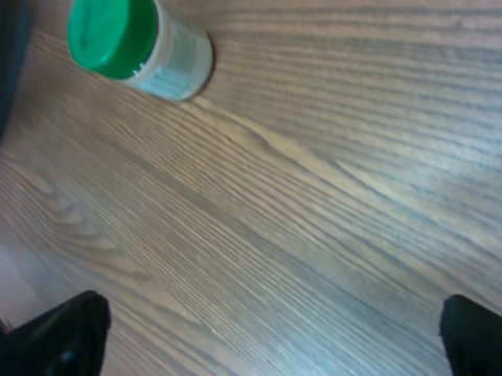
If the end effector should aim straight at the green-lidded jar, what in-plane move is needed? Measure in metres. Roughly is fine.
Answer:
Move the gripper 0.10 m to the left and 0.07 m up.
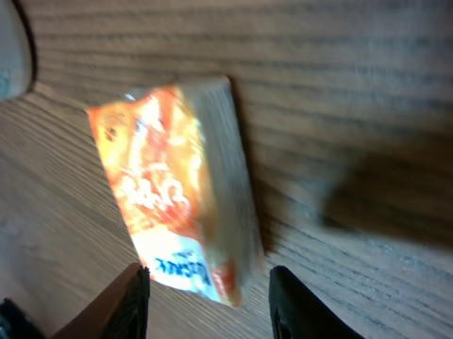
If the end effector should aim straight at the orange packet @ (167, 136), what in-plane move is needed? Measure in metres. Roughly is fine.
Answer:
Move the gripper 0.01 m to the left and 0.04 m up.
